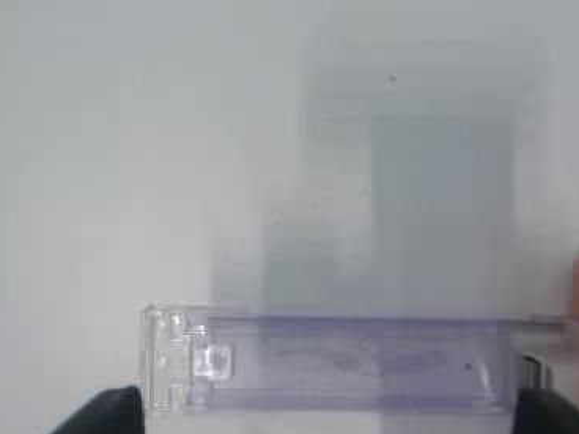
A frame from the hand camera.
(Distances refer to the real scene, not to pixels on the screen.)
Input: What is the Euclidean distance between pixel (x=84, y=173) and pixel (x=41, y=241)?
Output: 3 cm
Input: what depth is pixel (x=406, y=79) at
Output: 28 cm
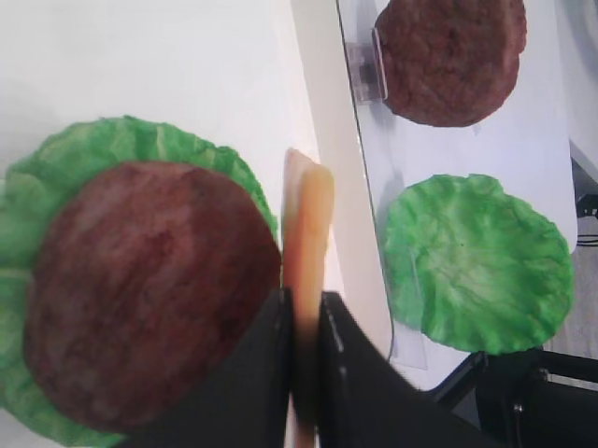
Input: What is the Euclidean distance between pixel (x=194, y=402) and pixel (x=317, y=19)?
Output: 22 cm
Input: what depth is pixel (x=490, y=347) at
Output: 29 cm
